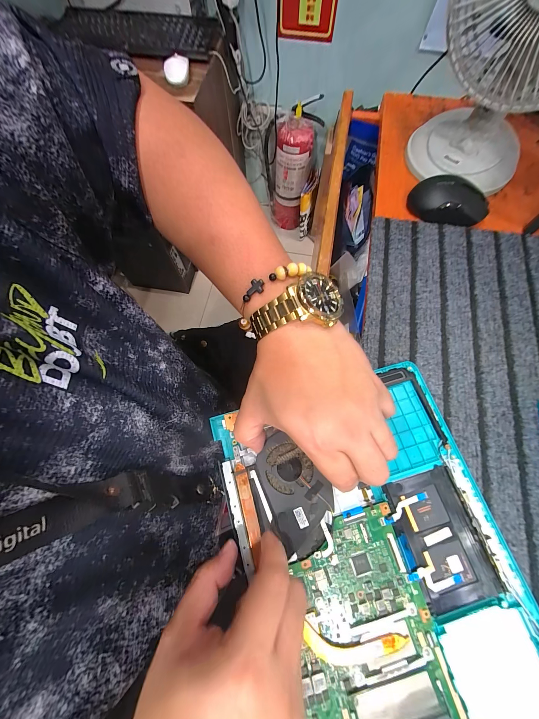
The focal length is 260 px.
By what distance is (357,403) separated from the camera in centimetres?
18.6

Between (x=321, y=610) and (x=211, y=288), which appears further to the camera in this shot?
(x=211, y=288)

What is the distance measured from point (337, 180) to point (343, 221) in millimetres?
94

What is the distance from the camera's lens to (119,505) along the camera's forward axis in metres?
0.184

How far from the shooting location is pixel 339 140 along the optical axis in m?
0.430

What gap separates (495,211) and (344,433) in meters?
0.419

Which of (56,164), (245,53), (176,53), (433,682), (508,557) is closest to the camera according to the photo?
(56,164)

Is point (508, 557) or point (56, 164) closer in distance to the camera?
point (56, 164)

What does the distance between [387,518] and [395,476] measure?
0.127ft

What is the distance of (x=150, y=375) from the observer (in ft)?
0.734

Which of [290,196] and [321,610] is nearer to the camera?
[321,610]

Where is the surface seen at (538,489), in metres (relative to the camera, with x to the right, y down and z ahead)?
(0.261, 0.126, 0.255)

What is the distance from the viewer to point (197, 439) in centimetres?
27.7

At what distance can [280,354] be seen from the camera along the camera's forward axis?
0.196 metres

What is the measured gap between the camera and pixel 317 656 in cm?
21.0

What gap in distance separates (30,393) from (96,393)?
36 millimetres

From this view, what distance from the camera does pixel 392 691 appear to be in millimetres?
202

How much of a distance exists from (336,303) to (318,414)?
3.41 inches

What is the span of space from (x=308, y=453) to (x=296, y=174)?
4.181 ft

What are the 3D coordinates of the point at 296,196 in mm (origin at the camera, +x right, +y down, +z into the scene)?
(126, -758, 1220)

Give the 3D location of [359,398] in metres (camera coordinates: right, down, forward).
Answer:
(0.064, 0.028, 0.188)

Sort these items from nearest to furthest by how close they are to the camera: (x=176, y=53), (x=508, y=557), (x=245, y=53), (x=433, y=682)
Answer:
(x=433, y=682), (x=508, y=557), (x=176, y=53), (x=245, y=53)

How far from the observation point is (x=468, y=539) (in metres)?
0.237
